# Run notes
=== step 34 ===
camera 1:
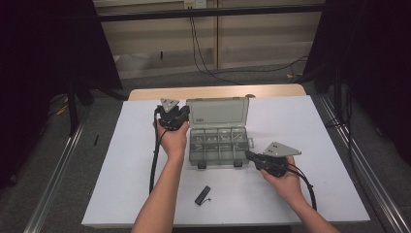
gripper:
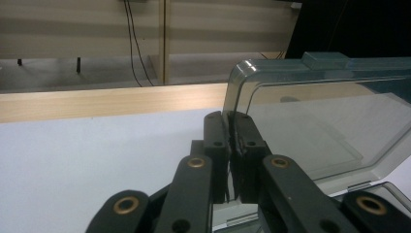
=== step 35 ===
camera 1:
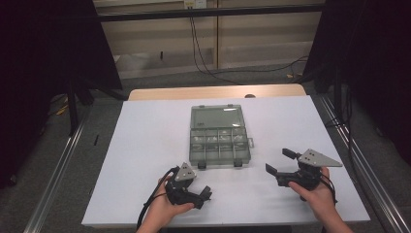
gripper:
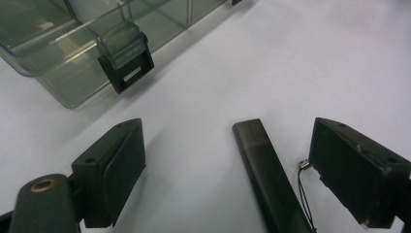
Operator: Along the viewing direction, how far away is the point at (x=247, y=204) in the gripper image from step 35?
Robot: Its depth is about 0.101 m.
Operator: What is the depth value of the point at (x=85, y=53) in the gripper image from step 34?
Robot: Its depth is about 1.235 m.
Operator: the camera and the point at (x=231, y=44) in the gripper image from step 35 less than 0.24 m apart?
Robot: Yes.
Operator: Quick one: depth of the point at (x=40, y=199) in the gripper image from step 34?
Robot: Around 0.196 m.
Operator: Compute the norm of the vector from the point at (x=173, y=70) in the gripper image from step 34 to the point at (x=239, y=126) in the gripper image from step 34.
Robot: 1.591 m or so.
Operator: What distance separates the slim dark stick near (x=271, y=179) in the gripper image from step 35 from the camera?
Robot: Approximately 0.098 m.
